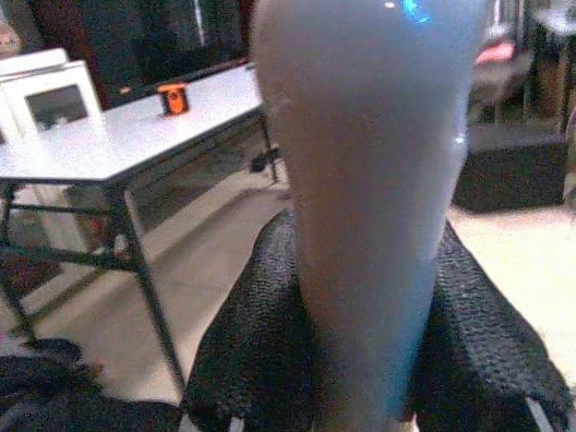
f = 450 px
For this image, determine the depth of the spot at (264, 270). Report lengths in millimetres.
It's about 70 millimetres away.
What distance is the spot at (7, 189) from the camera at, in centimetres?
Close to 120.5 centimetres.
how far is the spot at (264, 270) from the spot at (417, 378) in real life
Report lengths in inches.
Around 1.2 inches.
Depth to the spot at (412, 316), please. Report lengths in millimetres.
61 millimetres.
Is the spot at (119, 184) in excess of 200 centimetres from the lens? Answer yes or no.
No
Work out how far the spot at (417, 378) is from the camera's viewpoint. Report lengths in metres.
Around 0.071 metres.
